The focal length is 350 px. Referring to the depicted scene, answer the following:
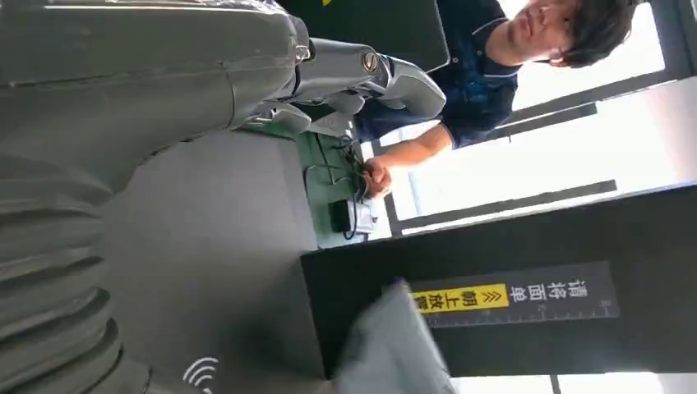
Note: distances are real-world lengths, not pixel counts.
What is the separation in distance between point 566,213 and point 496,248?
0.216ft

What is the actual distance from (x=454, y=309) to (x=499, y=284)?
0.05 m

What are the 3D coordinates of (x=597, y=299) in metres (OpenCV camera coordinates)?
(0.206, 0.085, 0.295)

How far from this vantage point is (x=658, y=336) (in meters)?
0.28

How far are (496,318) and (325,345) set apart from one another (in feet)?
0.61

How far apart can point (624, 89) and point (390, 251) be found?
9.951ft

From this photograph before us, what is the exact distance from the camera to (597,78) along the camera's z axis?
8.643 feet

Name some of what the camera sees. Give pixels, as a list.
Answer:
- parcel (386,345)

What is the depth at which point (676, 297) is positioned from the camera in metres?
0.28

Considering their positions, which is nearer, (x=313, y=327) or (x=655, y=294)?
(x=655, y=294)

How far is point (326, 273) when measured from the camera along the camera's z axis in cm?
39.6

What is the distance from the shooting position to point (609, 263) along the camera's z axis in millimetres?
292

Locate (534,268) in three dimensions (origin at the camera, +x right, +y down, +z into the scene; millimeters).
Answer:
(162, 62, 315)

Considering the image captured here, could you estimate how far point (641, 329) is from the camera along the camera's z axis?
0.28 meters

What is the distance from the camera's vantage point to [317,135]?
61.7 cm

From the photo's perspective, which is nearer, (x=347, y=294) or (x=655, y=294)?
(x=655, y=294)

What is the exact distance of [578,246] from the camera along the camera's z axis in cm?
30.1
